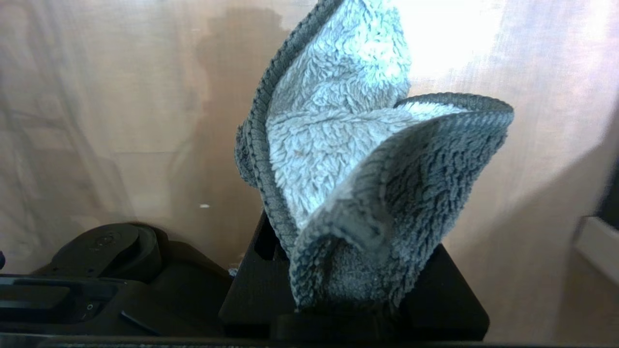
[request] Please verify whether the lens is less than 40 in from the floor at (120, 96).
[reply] Yes
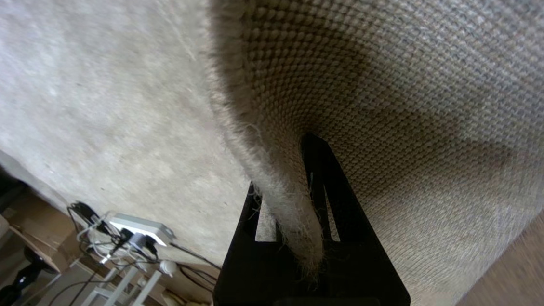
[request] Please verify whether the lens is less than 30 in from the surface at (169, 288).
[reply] No
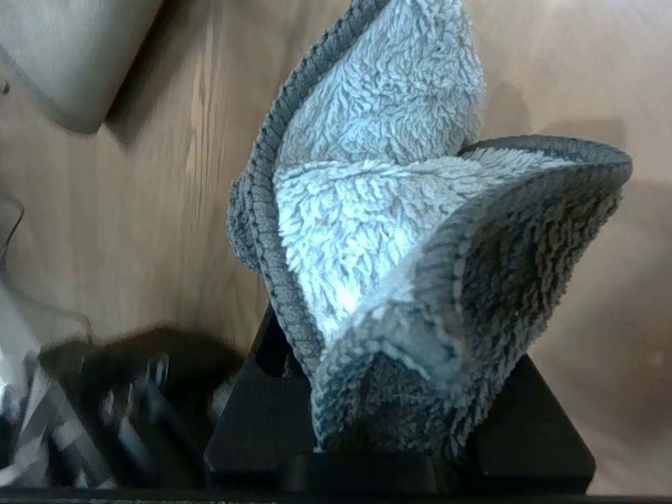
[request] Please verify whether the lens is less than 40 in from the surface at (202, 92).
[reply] Yes
